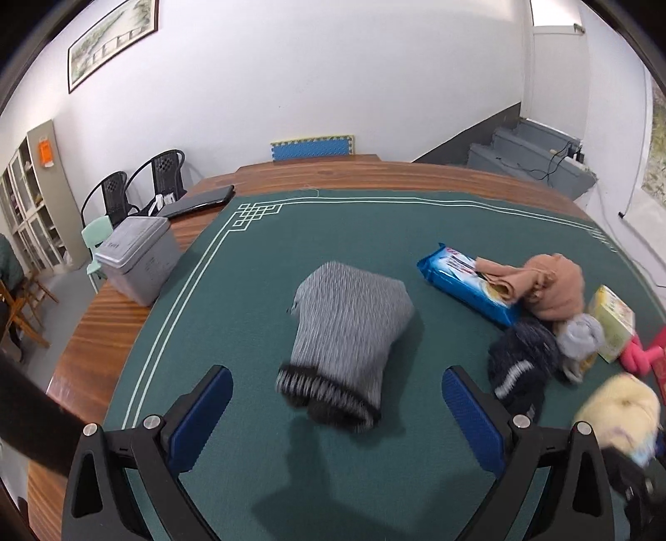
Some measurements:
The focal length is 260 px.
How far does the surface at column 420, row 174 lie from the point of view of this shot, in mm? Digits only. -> 446
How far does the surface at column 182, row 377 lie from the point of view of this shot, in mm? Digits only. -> 164
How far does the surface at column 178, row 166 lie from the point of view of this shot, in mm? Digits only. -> 1389
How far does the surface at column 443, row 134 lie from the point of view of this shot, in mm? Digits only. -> 1525
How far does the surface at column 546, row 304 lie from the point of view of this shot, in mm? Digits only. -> 157
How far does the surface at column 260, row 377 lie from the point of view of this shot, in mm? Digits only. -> 166
